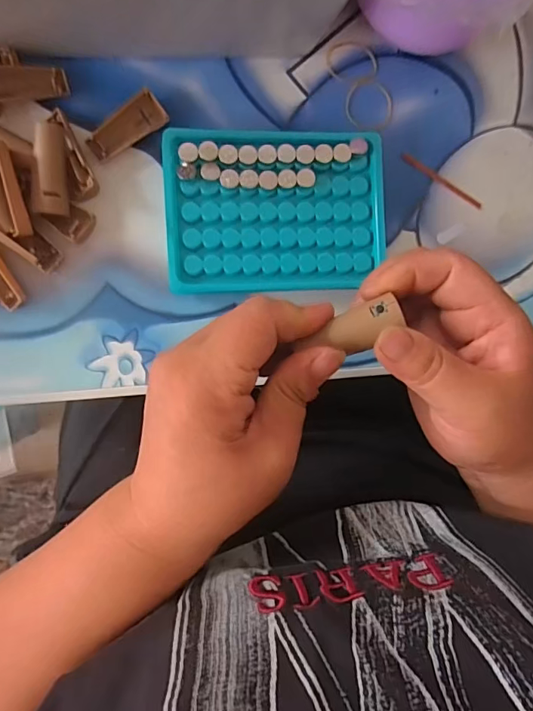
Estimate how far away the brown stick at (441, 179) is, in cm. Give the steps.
Edge pixels: (402, 154), (481, 207)
Physical span ≈ 6.4 cm
Span in the image = √((481 − 402)² + (207 − 154)²) = 95 px
Focal length ≈ 470 px
Depth = focal length × physical span / span in the image = 470 × 6.4 / 95 = 31.7 cm
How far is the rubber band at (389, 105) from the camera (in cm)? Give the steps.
Edge pixels: (371, 74), (371, 129)
Physical span ≈ 3.6 cm
Span in the image = 129 − 74 = 55 px
Depth = focal length × physical span / span in the image = 470 × 3.6 / 55 = 30.8 cm
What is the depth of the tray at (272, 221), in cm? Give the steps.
Edge pixels: (165, 211), (384, 211)
Physical span ≈ 13.4 cm
Span in the image = 384 − 165 = 219 px
Depth = focal length × physical span / span in the image = 470 × 13.4 / 219 = 28.8 cm
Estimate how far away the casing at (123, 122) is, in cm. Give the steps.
Edge pixels: (92, 153), (160, 103)
Physical span ≈ 5.0 cm
Span in the image = √((160 − 92)² + (153 − 103)²) = 84 px
Depth = focal length × physical span / span in the image = 470 × 5.0 / 84 = 28.0 cm
